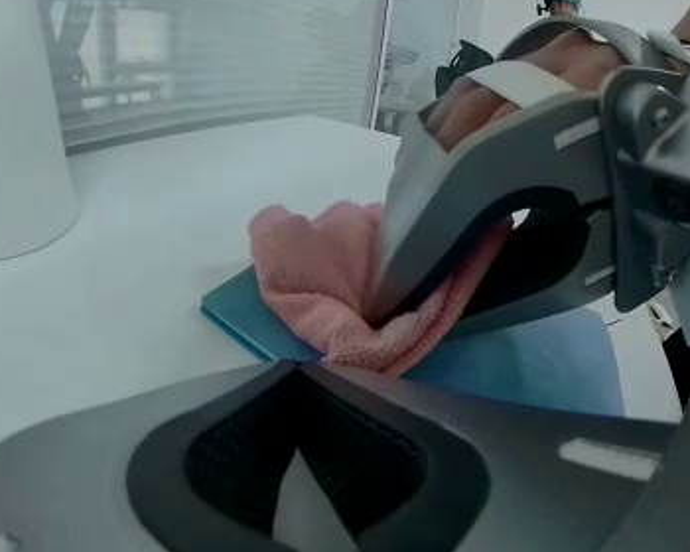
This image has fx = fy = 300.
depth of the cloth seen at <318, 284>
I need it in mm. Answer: The cloth seen at <318, 284> has a depth from the camera of 137 millimeters.
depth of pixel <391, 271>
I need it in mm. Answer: Pixel <391, 271> has a depth from the camera of 119 millimeters.
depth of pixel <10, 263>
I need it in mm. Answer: Pixel <10, 263> has a depth from the camera of 119 millimeters.
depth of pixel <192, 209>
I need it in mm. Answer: Pixel <192, 209> has a depth from the camera of 218 millimeters.
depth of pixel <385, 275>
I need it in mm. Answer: Pixel <385, 275> has a depth from the camera of 122 millimeters.
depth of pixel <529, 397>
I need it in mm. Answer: Pixel <529, 397> has a depth from the camera of 139 millimeters.
